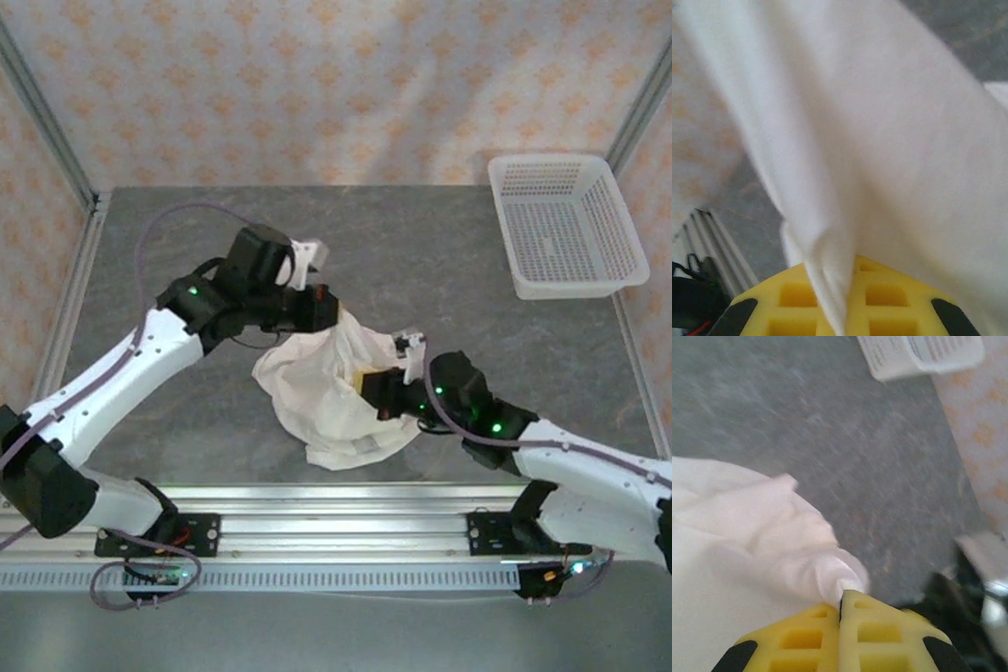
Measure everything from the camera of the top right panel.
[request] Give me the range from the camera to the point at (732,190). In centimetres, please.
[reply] I'd say 58.0 cm.
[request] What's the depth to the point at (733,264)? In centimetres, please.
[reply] 43.9 cm.
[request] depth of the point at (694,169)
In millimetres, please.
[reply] I'd say 650 mm.
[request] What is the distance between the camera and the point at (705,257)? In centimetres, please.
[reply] The camera is 49.3 cm from the point at (705,257).
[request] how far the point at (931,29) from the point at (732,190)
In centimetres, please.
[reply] ~47.7 cm
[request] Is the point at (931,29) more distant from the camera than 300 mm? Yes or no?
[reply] Yes
